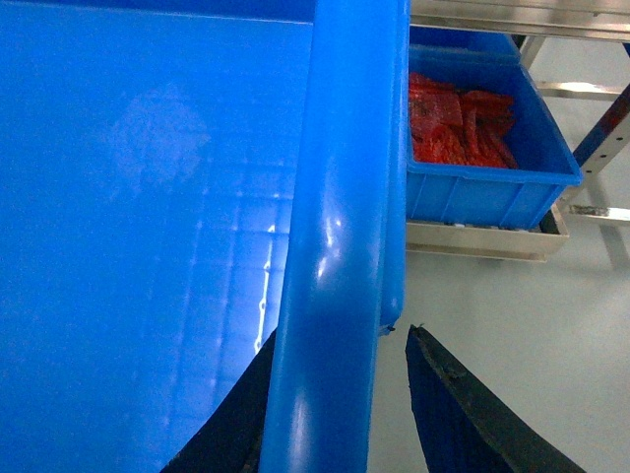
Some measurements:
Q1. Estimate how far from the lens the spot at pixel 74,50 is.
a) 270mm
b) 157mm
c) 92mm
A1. a)

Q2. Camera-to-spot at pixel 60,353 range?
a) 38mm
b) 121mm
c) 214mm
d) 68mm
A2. c)

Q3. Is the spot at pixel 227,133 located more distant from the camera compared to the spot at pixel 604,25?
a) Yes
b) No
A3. b)

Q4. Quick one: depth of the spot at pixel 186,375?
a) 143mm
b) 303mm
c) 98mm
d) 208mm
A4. d)

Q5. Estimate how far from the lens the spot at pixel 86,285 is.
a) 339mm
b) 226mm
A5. b)

